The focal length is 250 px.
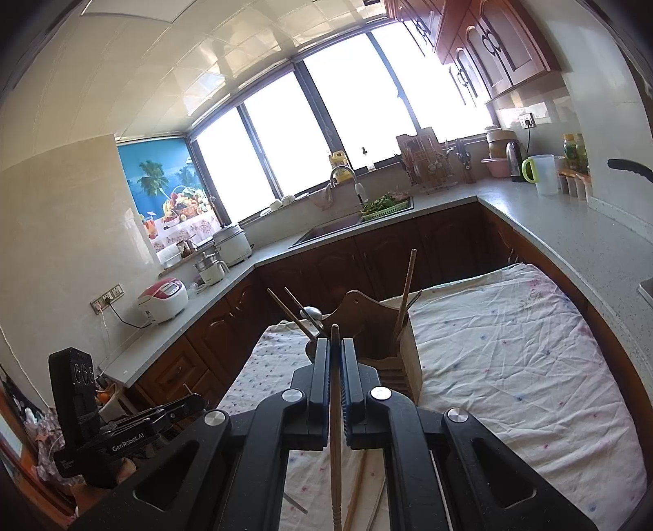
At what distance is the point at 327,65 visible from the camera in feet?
4.918

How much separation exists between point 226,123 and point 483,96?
217.2 centimetres

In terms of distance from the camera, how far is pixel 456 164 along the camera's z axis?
134.3 centimetres

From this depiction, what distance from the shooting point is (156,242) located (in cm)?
161.4

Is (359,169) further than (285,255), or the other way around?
(359,169)

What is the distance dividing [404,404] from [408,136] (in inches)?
68.53

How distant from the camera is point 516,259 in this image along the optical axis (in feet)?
2.287

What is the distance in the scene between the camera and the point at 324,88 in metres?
1.614

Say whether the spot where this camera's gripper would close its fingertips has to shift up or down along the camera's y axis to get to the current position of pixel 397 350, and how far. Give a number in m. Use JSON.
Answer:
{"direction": "down", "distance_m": 0.049}

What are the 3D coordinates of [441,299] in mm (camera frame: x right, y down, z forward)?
(260, 44, 554)

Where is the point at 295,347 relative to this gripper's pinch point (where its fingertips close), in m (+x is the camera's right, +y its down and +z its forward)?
(-0.095, 0.136, 0.500)

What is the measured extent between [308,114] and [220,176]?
3.581ft

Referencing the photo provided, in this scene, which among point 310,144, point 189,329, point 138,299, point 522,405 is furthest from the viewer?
point 310,144

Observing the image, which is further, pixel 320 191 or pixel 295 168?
pixel 295 168

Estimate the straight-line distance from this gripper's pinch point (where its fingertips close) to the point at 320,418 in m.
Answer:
0.059

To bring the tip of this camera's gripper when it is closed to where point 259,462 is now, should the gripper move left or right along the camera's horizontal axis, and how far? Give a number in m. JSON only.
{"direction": "left", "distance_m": 0.018}

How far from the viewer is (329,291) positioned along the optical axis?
1.571 m

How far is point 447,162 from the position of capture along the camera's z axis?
132.6 centimetres

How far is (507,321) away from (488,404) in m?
0.192

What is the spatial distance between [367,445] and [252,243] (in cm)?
234.2

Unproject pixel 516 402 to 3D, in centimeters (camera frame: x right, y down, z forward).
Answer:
(26.2, 17.2, 25.3)

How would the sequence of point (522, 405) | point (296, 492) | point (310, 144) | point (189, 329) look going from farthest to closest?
1. point (310, 144)
2. point (189, 329)
3. point (296, 492)
4. point (522, 405)

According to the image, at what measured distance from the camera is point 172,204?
5.903ft

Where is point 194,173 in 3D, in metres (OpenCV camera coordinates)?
(-1.369, -1.060, 2.071)

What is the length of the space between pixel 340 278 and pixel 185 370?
1.009 m

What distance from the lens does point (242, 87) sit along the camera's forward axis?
1687 mm

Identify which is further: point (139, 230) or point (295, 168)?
point (295, 168)
